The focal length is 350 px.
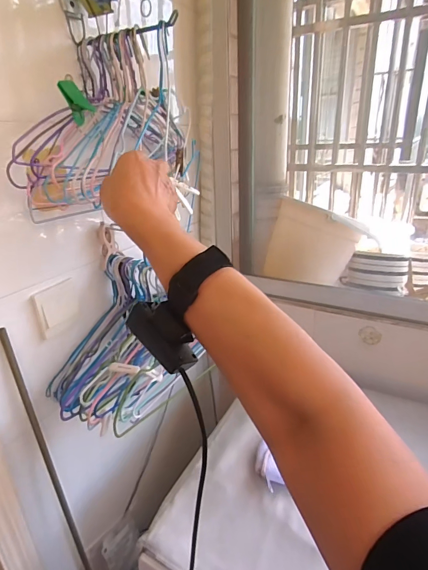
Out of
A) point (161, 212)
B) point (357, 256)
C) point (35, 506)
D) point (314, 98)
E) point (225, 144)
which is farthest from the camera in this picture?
point (314, 98)

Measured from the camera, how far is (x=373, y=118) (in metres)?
1.400

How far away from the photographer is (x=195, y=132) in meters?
0.883

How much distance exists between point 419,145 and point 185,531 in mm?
1370

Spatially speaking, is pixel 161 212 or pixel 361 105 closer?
pixel 161 212

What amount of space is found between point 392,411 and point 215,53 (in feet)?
2.985

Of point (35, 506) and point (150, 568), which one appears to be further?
point (35, 506)

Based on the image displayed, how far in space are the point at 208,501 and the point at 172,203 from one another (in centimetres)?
53.0

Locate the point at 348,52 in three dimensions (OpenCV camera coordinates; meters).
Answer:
(0.500, -0.864, 1.311)

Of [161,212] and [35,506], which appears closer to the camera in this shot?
[161,212]

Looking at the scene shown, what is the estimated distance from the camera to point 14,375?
0.566 meters

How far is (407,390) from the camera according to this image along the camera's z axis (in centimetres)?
87.3

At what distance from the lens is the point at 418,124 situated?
1.237 m

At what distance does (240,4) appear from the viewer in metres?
0.826

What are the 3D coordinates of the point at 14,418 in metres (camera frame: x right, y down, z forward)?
(-0.327, 0.219, 0.579)

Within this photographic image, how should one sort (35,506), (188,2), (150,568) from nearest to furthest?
(150,568)
(35,506)
(188,2)

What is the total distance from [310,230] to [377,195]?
0.602 m

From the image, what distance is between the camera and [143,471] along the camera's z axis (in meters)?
0.920

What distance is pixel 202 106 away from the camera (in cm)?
85.9

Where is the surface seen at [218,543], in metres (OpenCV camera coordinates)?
(0.007, 0.418, 0.569)

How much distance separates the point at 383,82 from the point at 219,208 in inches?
34.02

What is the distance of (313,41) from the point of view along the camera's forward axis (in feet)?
4.496

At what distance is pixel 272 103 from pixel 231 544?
1.117 metres
